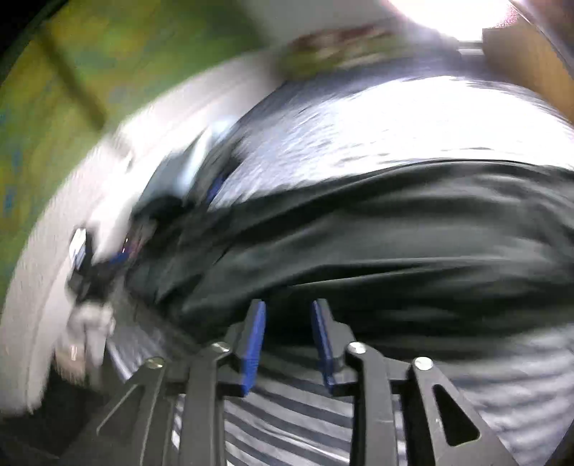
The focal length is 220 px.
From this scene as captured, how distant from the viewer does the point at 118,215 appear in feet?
2.186

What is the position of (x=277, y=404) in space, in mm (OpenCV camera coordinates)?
(-10, 150, 174)

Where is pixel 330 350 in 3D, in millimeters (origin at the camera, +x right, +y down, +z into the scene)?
(15, 36, 72)

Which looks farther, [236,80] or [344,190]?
[236,80]

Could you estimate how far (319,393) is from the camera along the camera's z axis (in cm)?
16.5

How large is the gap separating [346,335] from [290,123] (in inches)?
27.23

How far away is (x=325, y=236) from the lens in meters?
0.255

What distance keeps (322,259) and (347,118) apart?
416mm

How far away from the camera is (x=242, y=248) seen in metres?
0.307

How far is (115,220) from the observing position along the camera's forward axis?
0.658m

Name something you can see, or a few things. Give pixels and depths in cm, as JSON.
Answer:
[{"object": "pants", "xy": [394, 244], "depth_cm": 21.5}]

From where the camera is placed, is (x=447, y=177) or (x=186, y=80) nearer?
(x=447, y=177)

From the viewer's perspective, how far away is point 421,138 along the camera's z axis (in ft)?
0.966

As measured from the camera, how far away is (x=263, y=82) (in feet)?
4.054

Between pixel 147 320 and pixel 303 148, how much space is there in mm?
491

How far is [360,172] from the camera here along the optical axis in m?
0.316

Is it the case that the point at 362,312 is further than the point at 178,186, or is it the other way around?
the point at 178,186

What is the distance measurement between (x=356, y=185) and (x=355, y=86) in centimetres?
64.4
